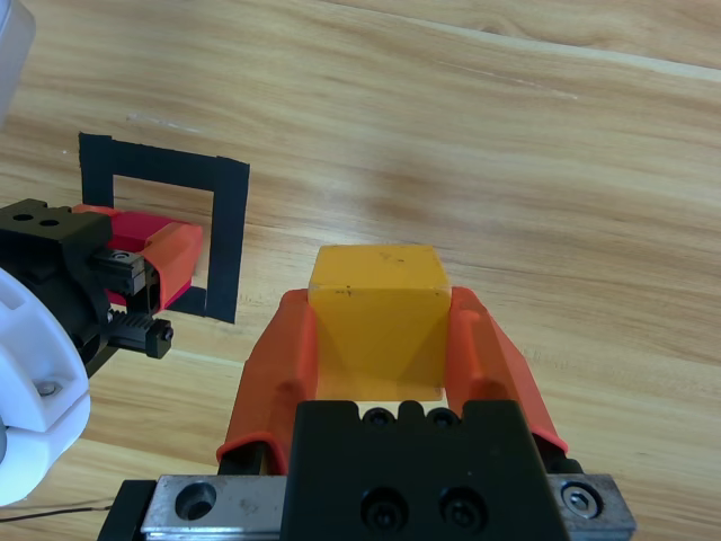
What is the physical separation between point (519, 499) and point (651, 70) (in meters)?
0.242

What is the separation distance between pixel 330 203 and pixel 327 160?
24 mm

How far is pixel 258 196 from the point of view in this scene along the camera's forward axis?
259 millimetres

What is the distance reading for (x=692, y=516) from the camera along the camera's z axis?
30.6cm

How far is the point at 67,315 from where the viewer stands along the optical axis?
15.2 cm

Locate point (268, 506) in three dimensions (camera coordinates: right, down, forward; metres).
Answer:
(-0.016, 0.040, 0.077)

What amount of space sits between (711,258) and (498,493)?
0.258 metres

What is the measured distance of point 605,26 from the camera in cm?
21.7

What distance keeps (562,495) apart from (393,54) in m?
0.217

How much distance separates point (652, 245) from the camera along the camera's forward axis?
0.817 ft

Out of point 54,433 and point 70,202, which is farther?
point 70,202

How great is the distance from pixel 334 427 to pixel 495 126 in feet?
0.673

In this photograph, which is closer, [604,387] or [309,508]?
[309,508]

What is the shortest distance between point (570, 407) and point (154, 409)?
286 mm

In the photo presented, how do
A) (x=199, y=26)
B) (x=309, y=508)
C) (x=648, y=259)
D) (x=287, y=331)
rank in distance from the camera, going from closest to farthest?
1. (x=309, y=508)
2. (x=287, y=331)
3. (x=199, y=26)
4. (x=648, y=259)

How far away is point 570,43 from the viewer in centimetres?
22.0

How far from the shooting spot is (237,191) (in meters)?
0.258

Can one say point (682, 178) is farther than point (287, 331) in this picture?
Yes

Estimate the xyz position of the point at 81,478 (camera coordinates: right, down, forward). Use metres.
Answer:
(-0.217, 0.155, 0.340)

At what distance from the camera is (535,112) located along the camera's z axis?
0.232 m

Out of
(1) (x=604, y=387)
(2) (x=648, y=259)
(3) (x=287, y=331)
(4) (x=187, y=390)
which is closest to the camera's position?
(3) (x=287, y=331)

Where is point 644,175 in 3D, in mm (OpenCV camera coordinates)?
(155, -57, 237)

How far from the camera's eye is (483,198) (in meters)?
0.248
